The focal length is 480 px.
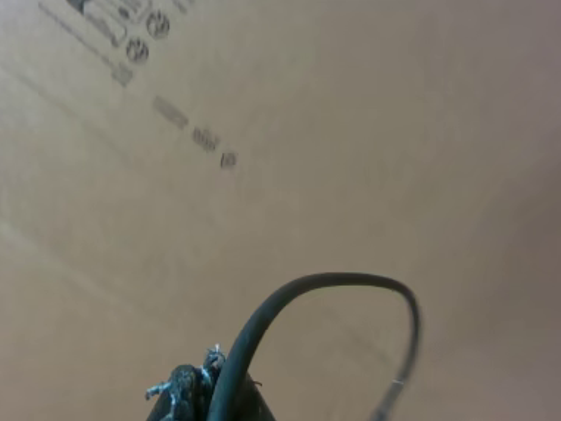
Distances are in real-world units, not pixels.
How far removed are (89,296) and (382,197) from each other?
26.8 cm

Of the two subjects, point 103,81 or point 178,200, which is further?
point 178,200

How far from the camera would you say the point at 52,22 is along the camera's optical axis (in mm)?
284

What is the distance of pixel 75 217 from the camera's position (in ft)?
1.209

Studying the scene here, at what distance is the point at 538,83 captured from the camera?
316 mm

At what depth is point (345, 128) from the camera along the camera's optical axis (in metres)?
0.330

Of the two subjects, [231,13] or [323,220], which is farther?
[323,220]

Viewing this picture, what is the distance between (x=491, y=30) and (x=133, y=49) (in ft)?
0.707

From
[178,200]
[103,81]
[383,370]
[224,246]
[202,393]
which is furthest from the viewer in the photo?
[383,370]

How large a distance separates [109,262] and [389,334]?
0.256m

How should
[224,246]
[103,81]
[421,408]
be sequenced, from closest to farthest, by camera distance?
[103,81] < [224,246] < [421,408]

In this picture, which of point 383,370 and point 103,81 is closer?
point 103,81

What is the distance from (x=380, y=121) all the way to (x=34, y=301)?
13.41 inches

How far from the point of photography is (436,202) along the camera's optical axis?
0.364 meters

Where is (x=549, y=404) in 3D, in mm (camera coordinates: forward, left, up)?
(502, -264, -191)

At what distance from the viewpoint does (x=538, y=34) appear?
0.981ft

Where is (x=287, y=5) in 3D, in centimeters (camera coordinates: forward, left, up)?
(28.4, -0.4, 12.1)

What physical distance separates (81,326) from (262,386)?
19.0 centimetres

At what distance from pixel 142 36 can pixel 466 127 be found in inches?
8.58

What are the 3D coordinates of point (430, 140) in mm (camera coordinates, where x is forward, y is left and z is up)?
(336, -100, 47)

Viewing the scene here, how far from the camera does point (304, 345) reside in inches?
17.68

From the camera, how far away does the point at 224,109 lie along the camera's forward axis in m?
0.320

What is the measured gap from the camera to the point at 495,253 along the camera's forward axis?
392 millimetres
